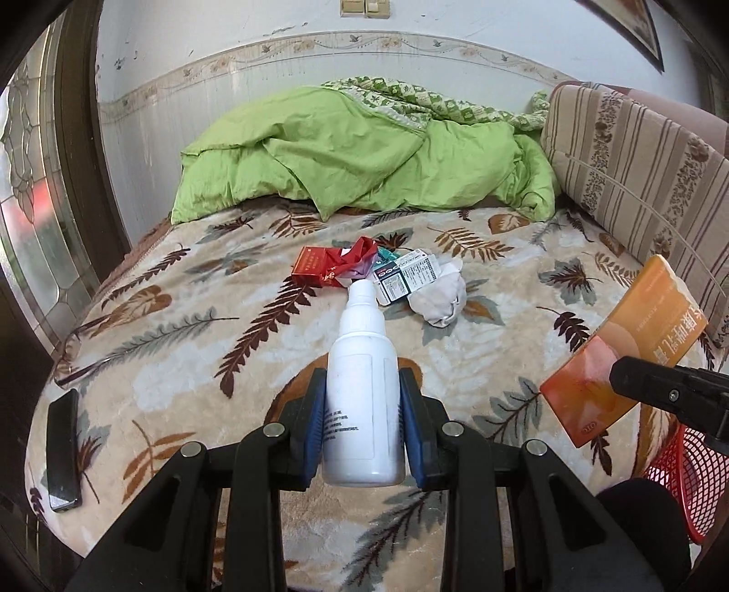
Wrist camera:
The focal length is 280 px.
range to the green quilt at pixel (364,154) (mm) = 586
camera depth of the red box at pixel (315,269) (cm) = 37.5
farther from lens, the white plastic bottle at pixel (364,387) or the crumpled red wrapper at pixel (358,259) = crumpled red wrapper
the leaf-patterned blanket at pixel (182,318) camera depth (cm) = 33.4
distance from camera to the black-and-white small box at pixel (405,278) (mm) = 343
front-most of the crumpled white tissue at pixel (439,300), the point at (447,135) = crumpled white tissue at pixel (439,300)
